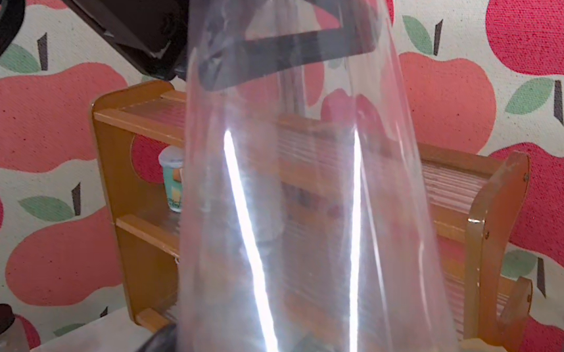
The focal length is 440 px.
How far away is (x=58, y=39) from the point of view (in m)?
0.64

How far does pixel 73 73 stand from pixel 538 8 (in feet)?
2.00

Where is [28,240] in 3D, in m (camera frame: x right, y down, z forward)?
(-0.336, 0.072, 0.714)

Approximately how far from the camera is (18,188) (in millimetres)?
683

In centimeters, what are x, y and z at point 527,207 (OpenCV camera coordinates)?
(29.3, 3.7, 49.1)

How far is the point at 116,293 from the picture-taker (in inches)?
31.78

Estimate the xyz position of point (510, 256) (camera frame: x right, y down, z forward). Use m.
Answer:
(0.288, 0.095, 0.530)

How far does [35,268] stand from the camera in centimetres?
73.1

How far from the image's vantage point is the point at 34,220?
70.8 centimetres

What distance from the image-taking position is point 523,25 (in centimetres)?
43.1

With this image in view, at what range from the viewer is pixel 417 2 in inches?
21.51

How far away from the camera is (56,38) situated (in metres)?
0.64

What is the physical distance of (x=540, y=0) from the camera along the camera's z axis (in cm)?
40.7

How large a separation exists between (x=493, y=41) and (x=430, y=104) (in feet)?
0.42
